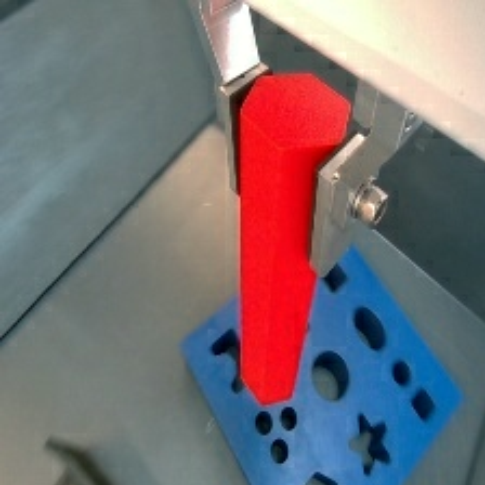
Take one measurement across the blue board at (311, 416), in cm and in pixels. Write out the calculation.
Actual span ≈ 23.6 cm
Edges: (237, 455), (431, 353)
Apparent span = √((431 - 237)² + (455 - 353)²) = 219 px
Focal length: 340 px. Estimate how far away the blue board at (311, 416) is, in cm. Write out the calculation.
Distance from the camera = focal length × actual span / apparent span = 340 × 23.6 / 219 = 36.6 cm
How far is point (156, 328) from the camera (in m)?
0.43
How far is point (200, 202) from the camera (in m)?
0.50
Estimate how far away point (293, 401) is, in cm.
36.2
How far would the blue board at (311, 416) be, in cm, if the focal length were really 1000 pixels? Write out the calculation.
Distance from the camera = focal length × actual span / apparent span = 1000 × 23.6 / 219 = 107.8 cm
